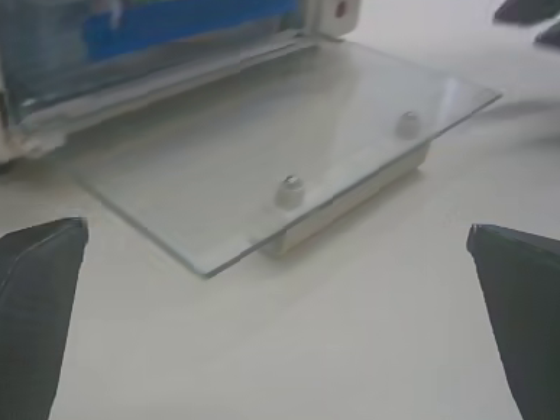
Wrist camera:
Tell me which of the spot at x=52, y=358 and the spot at x=155, y=147 is more distant from the lens. Answer in a sentence.
That would be the spot at x=155, y=147.
depth of the spot at x=514, y=271
In cm, please. Answer in a sentence.
It's roughly 9 cm from the lens.
Does the spot at x=417, y=129 or the spot at x=501, y=209 sit farther from the camera? Answer in a sentence.
It's the spot at x=417, y=129.
Let me know the depth of the spot at x=35, y=5. In cm, please. Tell me briefly.
Estimated at 26 cm.
Estimate the camera's range to the spot at x=447, y=206. In cm, please. Tell me briefly.
Depth: 30 cm.
